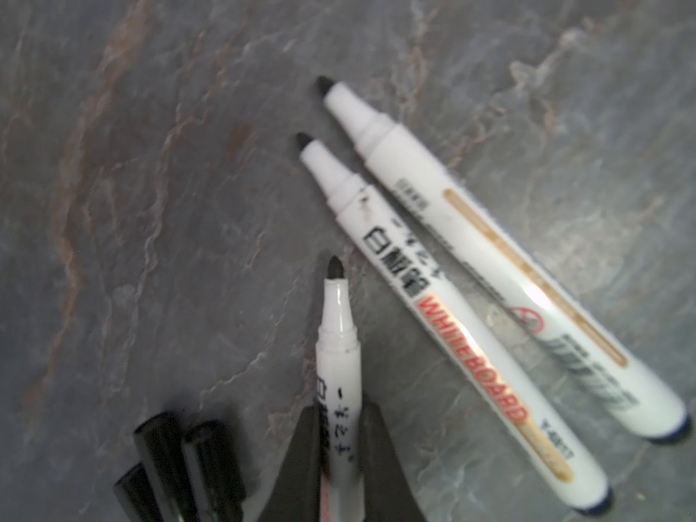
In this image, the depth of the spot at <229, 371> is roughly 10.4 cm.
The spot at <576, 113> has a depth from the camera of 8.0 cm.
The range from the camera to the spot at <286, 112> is 8.9 cm.
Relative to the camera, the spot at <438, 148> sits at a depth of 8.5 cm.
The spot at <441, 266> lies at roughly 8.9 cm from the camera.
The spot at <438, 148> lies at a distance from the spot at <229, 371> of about 9.8 cm.
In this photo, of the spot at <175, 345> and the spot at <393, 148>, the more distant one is the spot at <175, 345>.
